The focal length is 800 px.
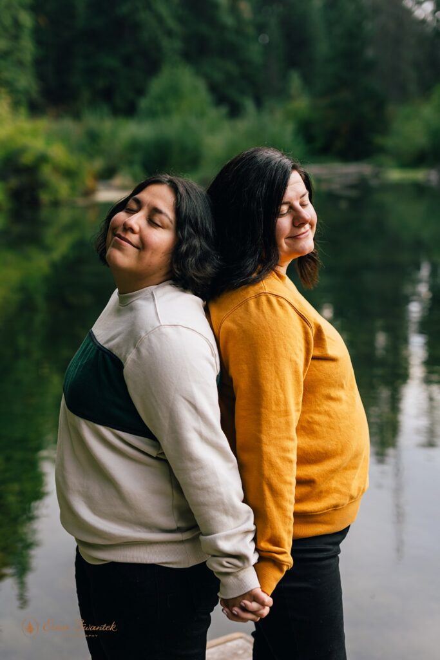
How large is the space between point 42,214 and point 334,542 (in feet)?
61.1

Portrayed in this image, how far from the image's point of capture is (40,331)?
745 centimetres

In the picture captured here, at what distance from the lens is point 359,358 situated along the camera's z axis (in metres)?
6.36

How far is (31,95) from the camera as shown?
44750mm

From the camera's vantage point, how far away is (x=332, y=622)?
1804 mm

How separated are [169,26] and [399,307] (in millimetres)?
47658

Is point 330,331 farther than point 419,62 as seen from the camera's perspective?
No

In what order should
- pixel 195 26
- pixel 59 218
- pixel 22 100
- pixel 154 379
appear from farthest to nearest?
pixel 195 26, pixel 22 100, pixel 59 218, pixel 154 379

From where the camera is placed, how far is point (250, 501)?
1.66 m

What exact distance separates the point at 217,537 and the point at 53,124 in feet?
94.4

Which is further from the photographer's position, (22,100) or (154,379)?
(22,100)

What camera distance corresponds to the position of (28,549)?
3.45 m

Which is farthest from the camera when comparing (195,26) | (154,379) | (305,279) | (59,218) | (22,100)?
(195,26)

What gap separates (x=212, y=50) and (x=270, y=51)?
1126 cm

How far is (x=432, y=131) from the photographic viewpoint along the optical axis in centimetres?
3678

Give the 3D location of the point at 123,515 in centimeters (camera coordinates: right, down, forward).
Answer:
(-20, 39, 166)

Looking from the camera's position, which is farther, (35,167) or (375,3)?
(375,3)

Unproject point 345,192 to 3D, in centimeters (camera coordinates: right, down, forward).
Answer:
(410, -449, 2598)

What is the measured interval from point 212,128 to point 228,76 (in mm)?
30152

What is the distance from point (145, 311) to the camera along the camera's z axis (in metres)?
1.64

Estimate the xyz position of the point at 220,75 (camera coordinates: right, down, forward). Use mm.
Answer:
(0, -17919, 56125)

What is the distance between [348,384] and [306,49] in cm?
7146

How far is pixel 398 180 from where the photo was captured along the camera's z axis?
31.7 meters
